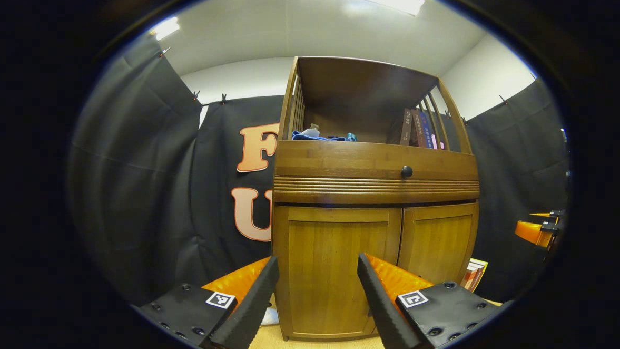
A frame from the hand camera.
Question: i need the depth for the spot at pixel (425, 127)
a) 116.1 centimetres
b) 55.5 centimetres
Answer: b

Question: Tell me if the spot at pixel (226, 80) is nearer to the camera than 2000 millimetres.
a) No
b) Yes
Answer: b

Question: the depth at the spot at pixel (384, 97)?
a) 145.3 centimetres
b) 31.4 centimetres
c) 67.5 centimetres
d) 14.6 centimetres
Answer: c

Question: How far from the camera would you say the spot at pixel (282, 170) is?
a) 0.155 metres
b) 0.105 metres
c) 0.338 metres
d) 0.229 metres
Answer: c

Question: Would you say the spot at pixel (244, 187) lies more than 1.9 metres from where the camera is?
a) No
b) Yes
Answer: a

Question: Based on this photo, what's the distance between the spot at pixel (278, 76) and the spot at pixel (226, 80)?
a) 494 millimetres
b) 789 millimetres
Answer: a

